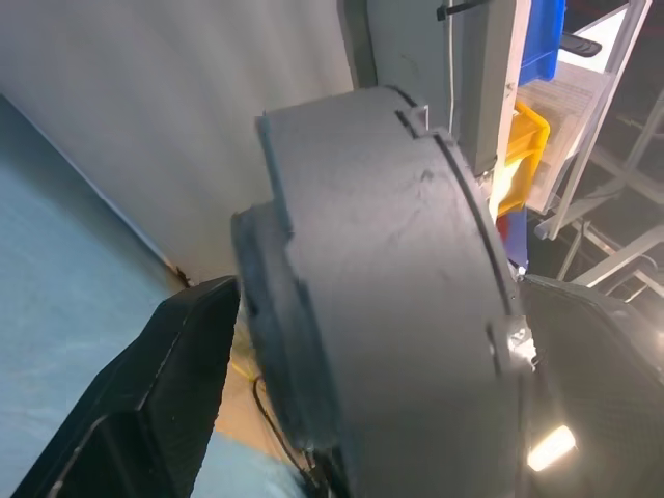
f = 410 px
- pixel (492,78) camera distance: 34.5 cm
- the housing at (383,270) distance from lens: 7.0 cm
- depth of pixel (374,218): 7.2 cm
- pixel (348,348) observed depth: 6.6 cm
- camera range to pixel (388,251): 7.1 cm
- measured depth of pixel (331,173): 7.6 cm
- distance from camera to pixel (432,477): 7.5 cm
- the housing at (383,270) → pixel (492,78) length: 33.8 cm
